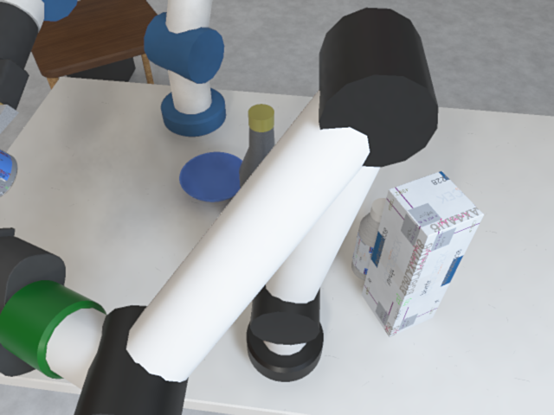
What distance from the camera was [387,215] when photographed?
52.9cm

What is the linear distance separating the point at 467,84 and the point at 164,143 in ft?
5.93

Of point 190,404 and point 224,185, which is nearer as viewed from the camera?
point 190,404

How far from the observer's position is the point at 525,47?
2.47m

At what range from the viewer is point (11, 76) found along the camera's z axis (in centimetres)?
58.0

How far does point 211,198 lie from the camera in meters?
0.77

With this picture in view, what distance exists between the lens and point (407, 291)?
54.3cm

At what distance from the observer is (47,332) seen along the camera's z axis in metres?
0.37

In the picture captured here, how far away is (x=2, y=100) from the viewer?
57.0 centimetres

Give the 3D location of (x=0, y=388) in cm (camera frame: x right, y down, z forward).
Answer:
(-74.1, 48.6, 131.8)

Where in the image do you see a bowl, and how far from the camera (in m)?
(211, 176), 0.807 m

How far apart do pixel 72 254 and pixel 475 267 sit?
0.58 m

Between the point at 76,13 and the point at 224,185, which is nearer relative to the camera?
the point at 224,185

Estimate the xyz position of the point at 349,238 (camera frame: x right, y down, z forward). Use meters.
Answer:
(0.107, 0.046, 0.730)

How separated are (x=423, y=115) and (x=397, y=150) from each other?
3.0 cm

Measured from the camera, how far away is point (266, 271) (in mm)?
325

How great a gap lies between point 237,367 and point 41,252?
28.3 centimetres

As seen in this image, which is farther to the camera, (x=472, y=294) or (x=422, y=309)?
(x=472, y=294)
